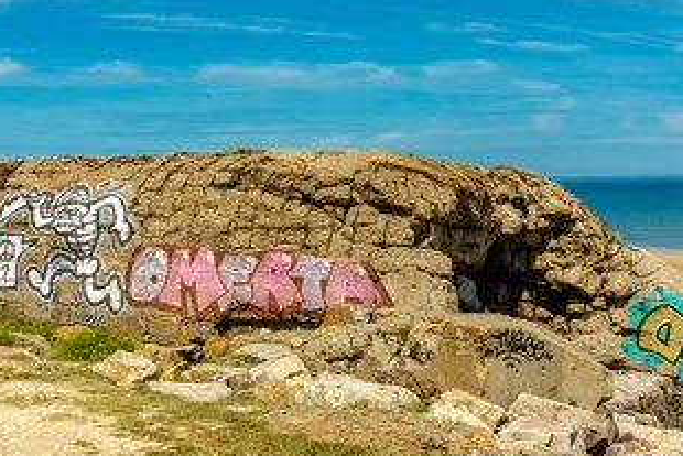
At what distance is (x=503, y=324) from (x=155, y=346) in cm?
443

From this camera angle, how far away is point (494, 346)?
1176cm

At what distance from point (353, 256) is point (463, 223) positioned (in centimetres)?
197

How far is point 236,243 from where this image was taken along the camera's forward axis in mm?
13896

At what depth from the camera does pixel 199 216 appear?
14.1 m

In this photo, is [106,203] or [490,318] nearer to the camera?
[490,318]

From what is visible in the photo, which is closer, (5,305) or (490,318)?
(490,318)

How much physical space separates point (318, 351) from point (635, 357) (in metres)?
4.89

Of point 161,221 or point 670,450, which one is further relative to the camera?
point 161,221

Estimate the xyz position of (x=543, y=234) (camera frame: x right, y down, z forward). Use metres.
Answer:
(3.16, 0.10, 15.51)

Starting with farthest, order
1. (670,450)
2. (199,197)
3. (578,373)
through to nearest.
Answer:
(199,197) > (578,373) > (670,450)

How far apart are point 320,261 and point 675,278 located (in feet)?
17.4

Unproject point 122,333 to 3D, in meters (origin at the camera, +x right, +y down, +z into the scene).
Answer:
(-3.14, 1.51, 14.15)

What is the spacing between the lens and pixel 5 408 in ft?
32.4

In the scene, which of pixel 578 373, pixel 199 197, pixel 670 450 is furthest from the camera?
pixel 199 197

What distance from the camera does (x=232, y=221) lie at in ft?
45.8

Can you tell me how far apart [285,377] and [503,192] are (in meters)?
5.57

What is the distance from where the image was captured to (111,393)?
1064cm

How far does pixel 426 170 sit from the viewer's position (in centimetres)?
1377

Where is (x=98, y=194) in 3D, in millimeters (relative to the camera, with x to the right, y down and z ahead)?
(-3711, -504, 14885)

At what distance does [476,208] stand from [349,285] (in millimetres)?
2490

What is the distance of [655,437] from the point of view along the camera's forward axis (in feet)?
35.8

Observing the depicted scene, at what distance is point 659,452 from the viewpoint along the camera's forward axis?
9603mm
